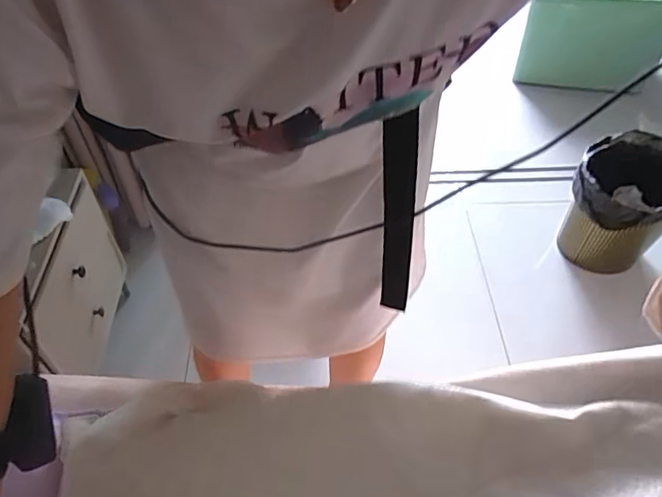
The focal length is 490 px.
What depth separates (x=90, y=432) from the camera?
21.74 inches

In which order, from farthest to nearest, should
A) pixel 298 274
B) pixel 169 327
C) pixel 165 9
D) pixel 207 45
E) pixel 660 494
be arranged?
pixel 169 327 > pixel 298 274 > pixel 660 494 > pixel 207 45 > pixel 165 9

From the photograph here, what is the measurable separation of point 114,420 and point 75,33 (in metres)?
0.488

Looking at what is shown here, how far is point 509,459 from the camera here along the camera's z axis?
18.81 inches

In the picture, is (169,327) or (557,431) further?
(169,327)

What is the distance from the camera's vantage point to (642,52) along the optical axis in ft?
5.896

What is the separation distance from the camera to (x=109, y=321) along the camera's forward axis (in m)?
1.133

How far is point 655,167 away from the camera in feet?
4.506

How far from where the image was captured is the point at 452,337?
4.333 ft

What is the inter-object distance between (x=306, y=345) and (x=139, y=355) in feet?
2.327

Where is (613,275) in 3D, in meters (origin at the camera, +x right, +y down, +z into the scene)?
(0.729, 0.082, 1.429)

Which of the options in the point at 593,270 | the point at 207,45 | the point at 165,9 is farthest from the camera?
the point at 593,270

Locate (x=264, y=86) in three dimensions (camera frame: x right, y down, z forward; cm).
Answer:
(-4.0, -8.9, 28.1)

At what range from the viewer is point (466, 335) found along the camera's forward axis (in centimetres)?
131.6

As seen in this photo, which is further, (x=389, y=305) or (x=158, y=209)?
(x=389, y=305)

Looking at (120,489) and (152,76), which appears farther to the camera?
(120,489)

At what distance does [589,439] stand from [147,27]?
1.542 ft

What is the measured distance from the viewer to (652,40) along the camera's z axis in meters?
1.783

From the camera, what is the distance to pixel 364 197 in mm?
570

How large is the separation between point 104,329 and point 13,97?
1.006m

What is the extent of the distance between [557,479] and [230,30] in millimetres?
443

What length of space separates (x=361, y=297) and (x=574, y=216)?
3.116 ft

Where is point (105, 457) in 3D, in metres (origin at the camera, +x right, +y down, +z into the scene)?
(-0.261, 0.242, 0.521)
